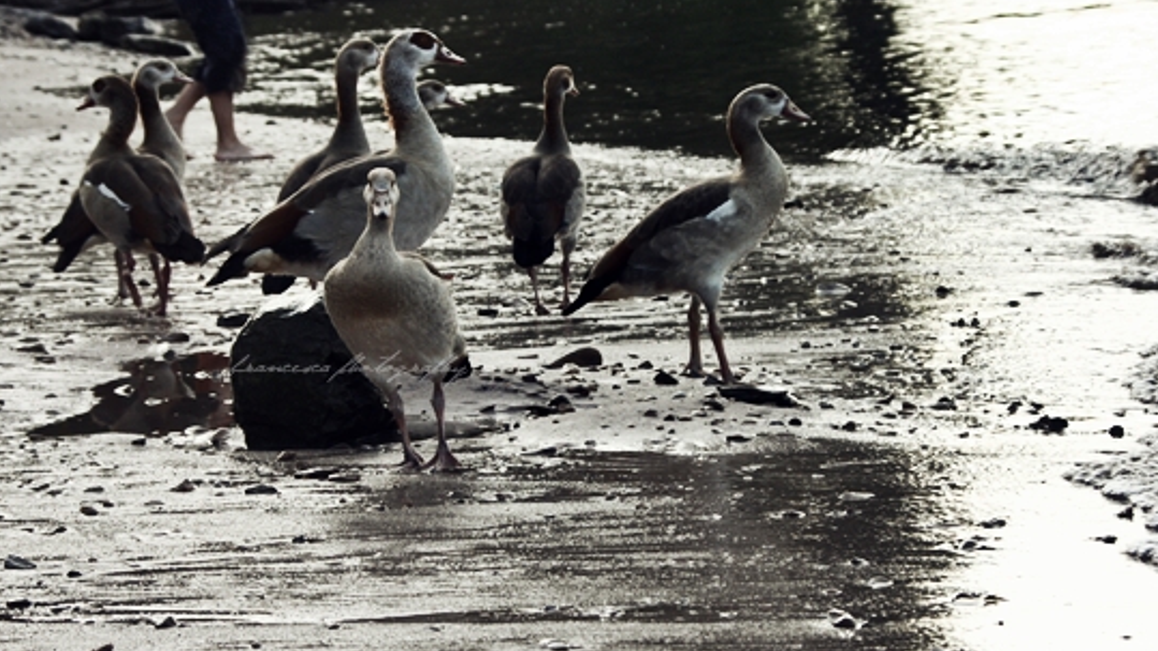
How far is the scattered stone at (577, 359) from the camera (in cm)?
826.6
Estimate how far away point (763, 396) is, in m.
7.547
